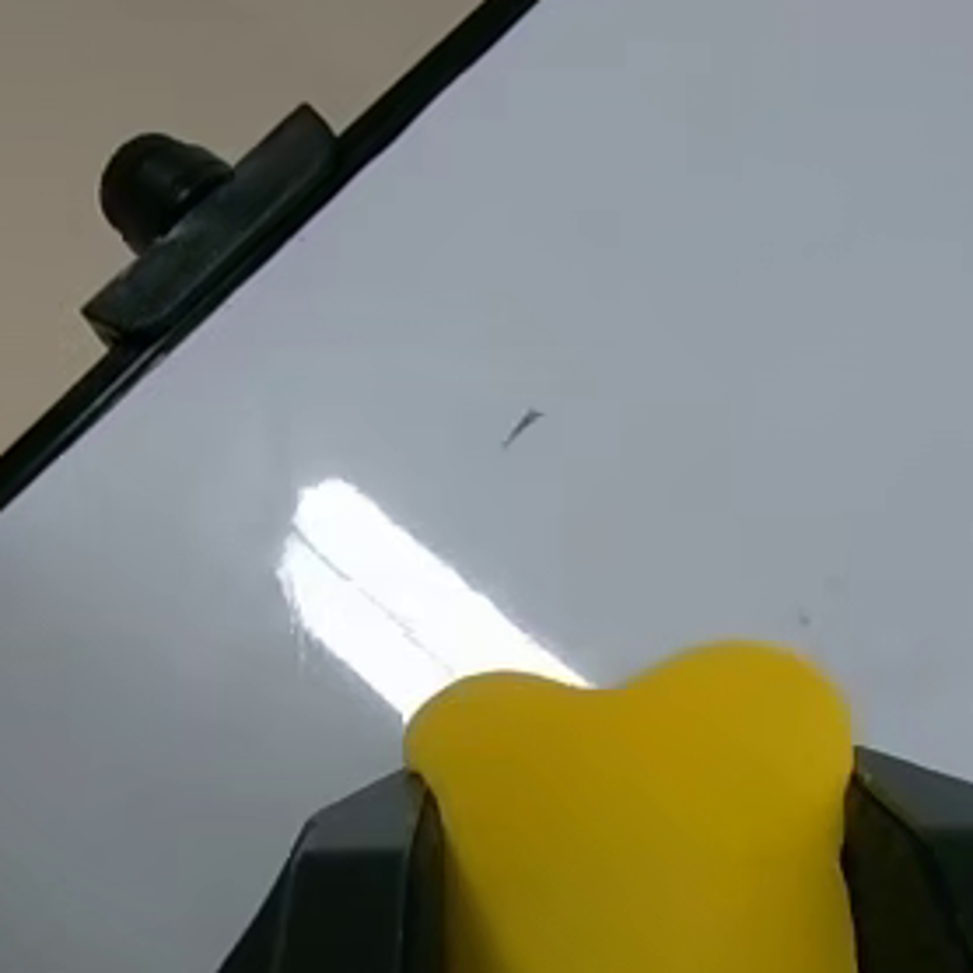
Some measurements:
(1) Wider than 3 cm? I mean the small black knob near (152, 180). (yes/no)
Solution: no
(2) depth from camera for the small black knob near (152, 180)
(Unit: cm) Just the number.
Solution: 14.2
